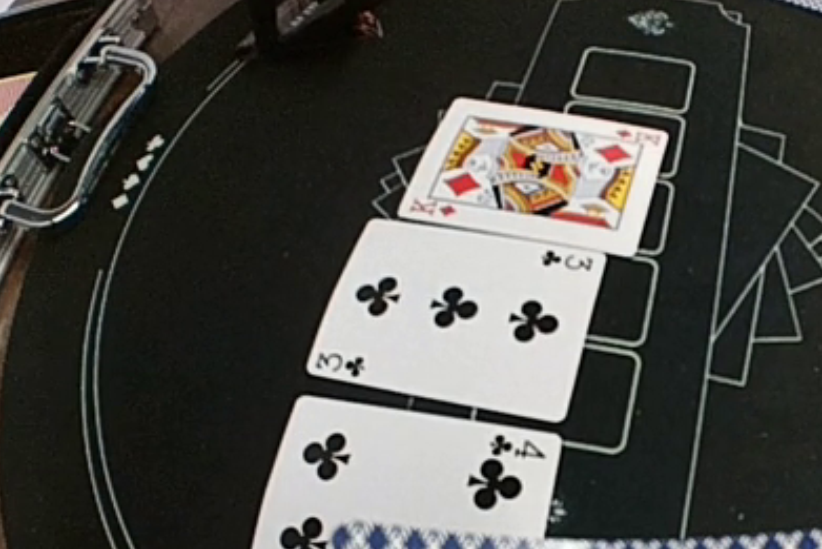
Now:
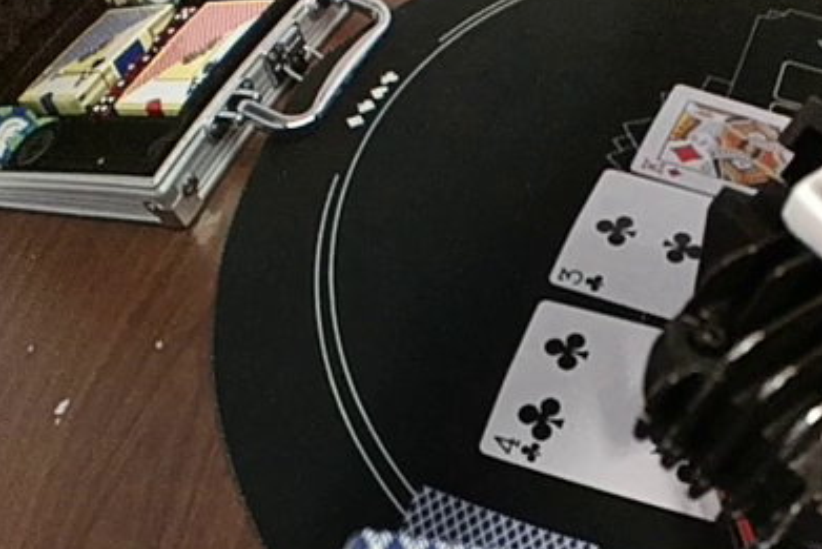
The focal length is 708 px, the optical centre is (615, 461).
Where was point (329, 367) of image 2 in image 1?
[100, 504]
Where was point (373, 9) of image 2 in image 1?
[138, 66]
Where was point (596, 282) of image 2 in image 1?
[356, 366]
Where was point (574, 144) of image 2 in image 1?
[337, 193]
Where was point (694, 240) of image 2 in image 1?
[467, 295]
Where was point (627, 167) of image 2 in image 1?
[394, 212]
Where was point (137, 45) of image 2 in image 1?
out of view
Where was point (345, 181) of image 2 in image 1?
[108, 279]
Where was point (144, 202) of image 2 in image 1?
out of view
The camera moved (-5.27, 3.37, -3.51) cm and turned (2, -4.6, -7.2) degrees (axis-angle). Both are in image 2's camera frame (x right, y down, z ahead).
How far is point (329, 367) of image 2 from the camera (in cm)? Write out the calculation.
Match in image 1: (100, 504)
Lens distortion: too large to triangulate
Depth ≈ 24.0 cm
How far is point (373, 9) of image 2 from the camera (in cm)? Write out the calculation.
Match in image 1: (138, 66)
Lens distortion: too large to triangulate
Depth ≈ 30.0 cm
